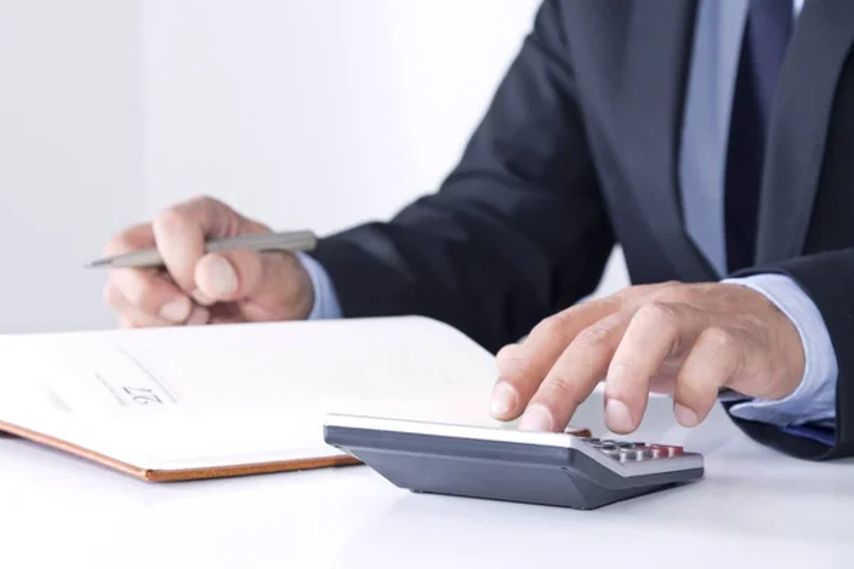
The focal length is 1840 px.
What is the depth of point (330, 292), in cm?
119.5
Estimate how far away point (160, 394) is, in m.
0.844
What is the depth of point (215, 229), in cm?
114.4
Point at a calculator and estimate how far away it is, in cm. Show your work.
Location: (511, 463)
Edge pixels: (326, 443), (702, 477)
Size in the image = √((702 - 326)² + (477 - 443)²) = 378 px
Physical size ≈ 15.1 cm
Distance from the camera = focal length × physical size / size in the image = 1840 × 15.1 / 378 = 73.5 cm
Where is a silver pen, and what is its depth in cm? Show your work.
Location: (214, 245)
Edge pixels: (86, 265), (313, 236)
Size in the image = √((313 - 86)² + (265 - 236)²) = 229 px
Physical size ≈ 14.1 cm
Distance from the camera = focal length × physical size / size in the image = 1840 × 14.1 / 229 = 113.3 cm
